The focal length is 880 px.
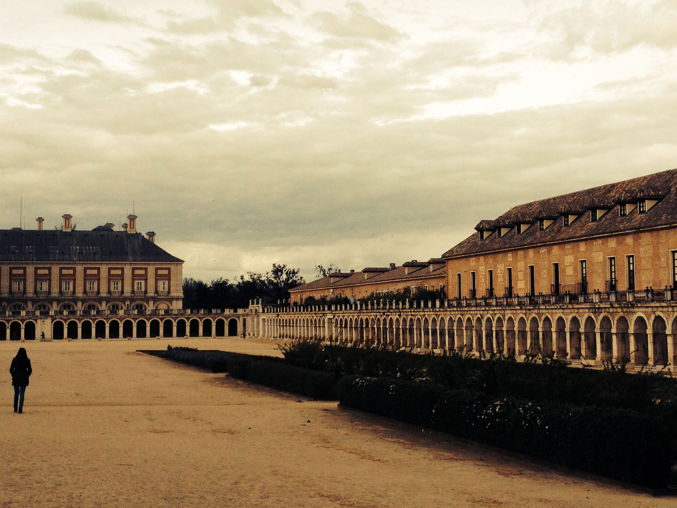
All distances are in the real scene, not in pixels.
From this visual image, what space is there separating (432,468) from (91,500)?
6.02m

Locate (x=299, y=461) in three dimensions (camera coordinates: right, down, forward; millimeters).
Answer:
(-695, 3791, 16254)

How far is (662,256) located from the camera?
53.7 meters

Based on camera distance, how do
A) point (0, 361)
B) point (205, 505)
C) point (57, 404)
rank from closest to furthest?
point (205, 505), point (57, 404), point (0, 361)

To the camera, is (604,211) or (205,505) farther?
(604,211)

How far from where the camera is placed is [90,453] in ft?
56.3

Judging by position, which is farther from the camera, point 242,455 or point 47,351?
point 47,351

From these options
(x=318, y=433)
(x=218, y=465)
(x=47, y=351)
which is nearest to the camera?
(x=218, y=465)

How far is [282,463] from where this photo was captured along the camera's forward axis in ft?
52.5

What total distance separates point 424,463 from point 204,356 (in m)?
34.8

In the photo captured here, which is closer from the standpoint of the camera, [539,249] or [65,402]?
[65,402]

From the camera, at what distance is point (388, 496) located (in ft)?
42.7

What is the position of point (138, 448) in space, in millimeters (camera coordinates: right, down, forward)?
(-3980, 3886, 17902)

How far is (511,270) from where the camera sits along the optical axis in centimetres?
7142

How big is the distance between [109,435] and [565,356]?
144 feet

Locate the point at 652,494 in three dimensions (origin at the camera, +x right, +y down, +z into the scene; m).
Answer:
(4.83, 3.71, 13.41)

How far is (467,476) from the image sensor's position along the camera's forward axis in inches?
587

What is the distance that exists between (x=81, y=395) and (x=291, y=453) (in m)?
16.6

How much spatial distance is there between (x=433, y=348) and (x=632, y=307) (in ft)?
97.8

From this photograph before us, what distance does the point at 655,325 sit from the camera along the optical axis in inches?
1936

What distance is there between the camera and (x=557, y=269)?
64924 millimetres

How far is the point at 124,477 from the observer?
14.4 metres

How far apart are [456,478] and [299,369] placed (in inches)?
748
